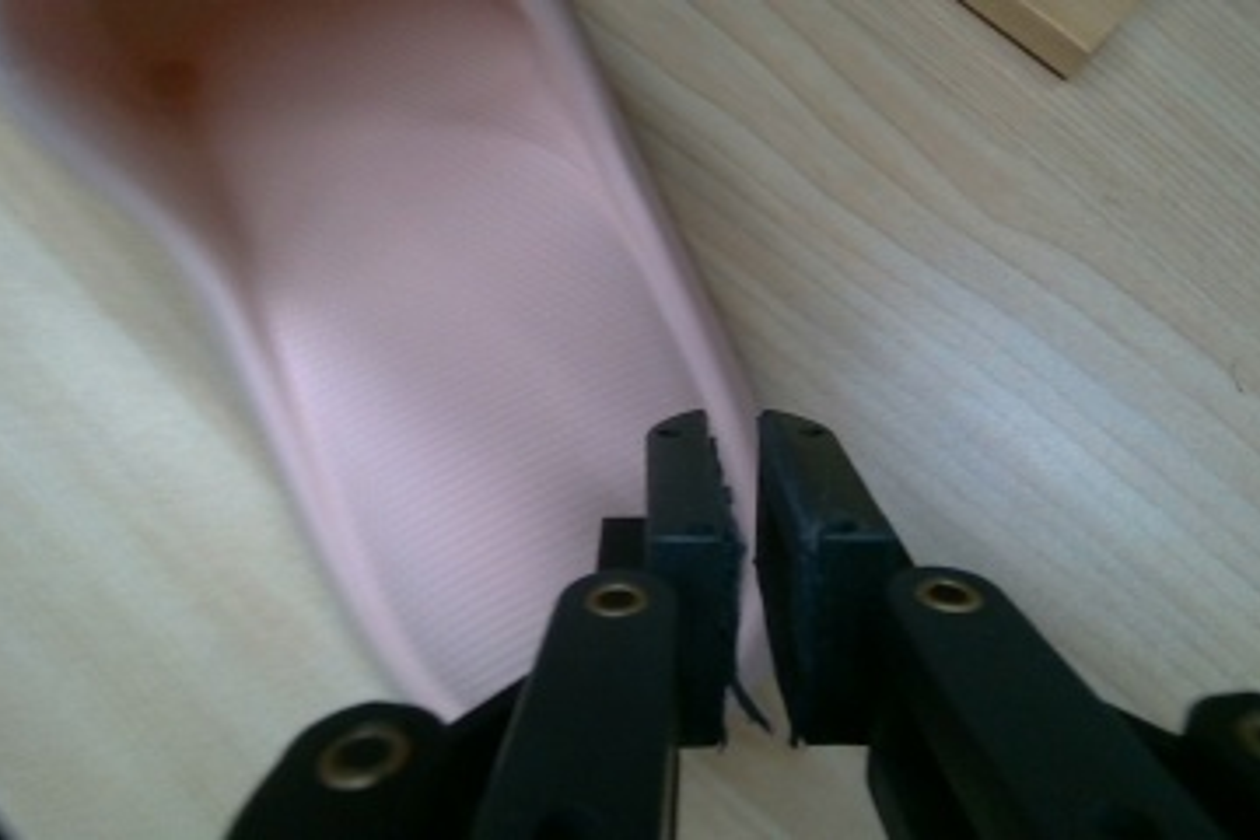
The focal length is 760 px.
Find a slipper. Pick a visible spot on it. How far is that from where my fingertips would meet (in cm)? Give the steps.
Where the fingertips would meet: pixel (730, 464), depth ≈ 11.2 cm
Slipper: pixel (369, 162), depth ≈ 15.2 cm
Ahead = object depth - fingertip depth = 15.2 - 11.2 = 4.0 cm
Right of the fingertips ≈ -6.9 cm
Down from the fingertips ≈ -5.8 cm
Distance = √(ahead² + right² + down²) = √(4.0² + (-6.9)² + (-5.8)²) = 9.9 cm
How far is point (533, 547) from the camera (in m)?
0.11
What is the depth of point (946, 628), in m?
0.07
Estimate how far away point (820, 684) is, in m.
0.08
